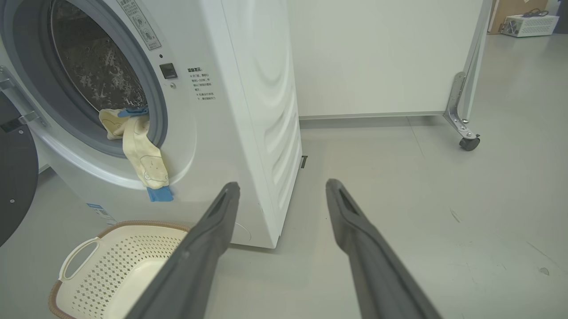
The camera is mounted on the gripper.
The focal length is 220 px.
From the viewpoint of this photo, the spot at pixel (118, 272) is 55 cm away.
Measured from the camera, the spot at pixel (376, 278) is 6 cm away.
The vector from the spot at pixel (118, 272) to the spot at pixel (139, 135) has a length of 39 cm.
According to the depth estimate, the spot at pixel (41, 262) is 65 cm from the camera.
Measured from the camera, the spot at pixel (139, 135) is 43 cm away.
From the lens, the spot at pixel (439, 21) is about 70 cm away.
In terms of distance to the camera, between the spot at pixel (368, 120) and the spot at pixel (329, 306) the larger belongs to the spot at pixel (368, 120).
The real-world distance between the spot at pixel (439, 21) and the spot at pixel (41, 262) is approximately 149 cm.
